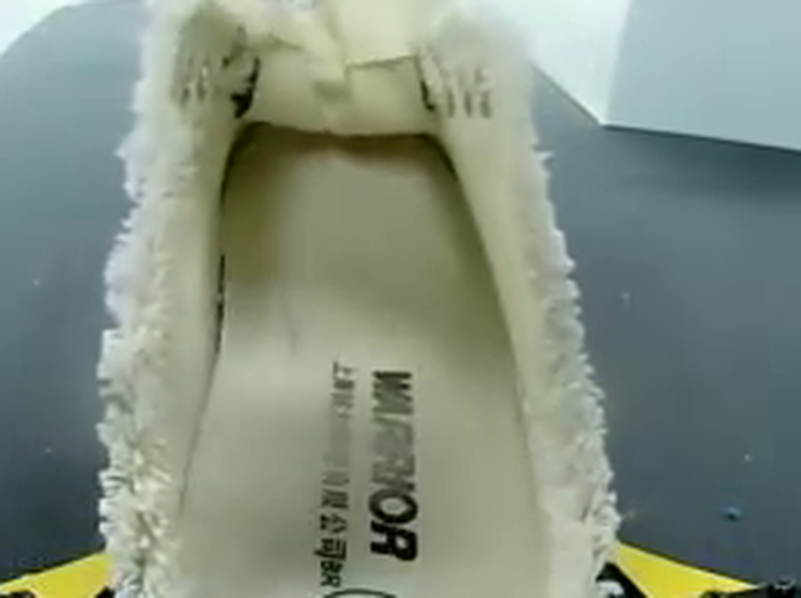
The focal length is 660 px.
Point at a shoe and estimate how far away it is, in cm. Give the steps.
Pixel: (359, 484)
Edge pixels: (103, 412), (580, 332)
Size in pixels = √((580 - 103)² + (412 - 332)²) = 484 px
Physical size ≈ 7.8 cm
Distance = focal length × physical size / size in pixels = 660 × 7.8 / 484 = 10.6 cm
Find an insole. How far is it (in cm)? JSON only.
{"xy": [359, 546], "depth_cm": 10.8}
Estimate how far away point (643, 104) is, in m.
0.348
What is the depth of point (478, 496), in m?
0.114
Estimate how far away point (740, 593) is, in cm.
7.9
